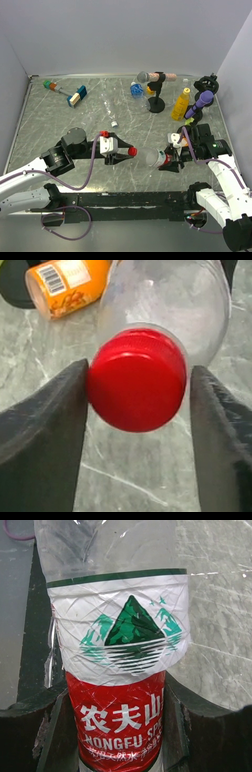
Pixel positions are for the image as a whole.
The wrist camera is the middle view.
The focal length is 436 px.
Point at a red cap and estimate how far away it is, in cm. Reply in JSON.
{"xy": [138, 379], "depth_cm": 13.2}
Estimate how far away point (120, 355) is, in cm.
13.1
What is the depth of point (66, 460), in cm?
10.8
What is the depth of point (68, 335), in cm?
51.5
